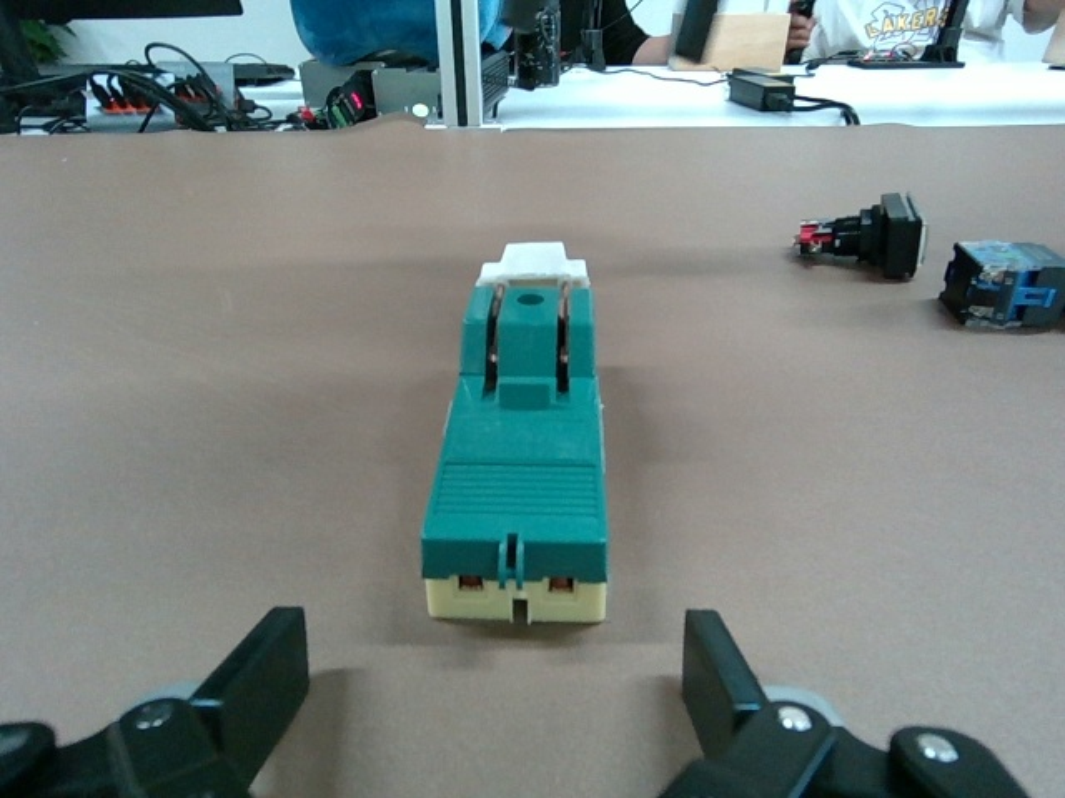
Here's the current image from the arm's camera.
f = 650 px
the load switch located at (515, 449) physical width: 4.2 centimeters
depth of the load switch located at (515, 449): 16.8 centimeters
